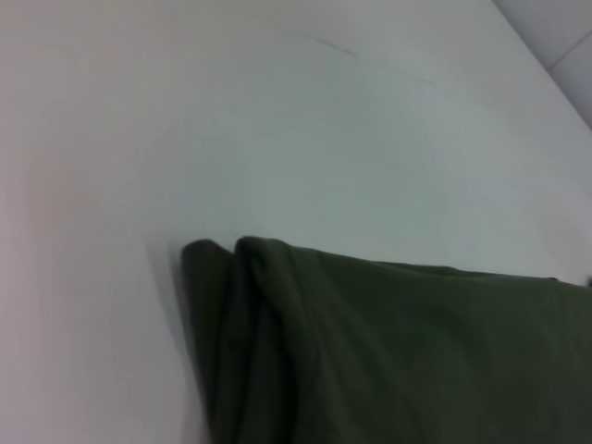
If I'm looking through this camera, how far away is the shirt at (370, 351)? About 25.1 cm.
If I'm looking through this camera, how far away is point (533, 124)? About 71.9 cm.
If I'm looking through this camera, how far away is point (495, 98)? About 69.0 cm.
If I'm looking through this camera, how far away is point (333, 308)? About 25.3 cm.
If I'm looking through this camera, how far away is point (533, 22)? About 103.7 cm.
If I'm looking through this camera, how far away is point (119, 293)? About 21.7 cm.
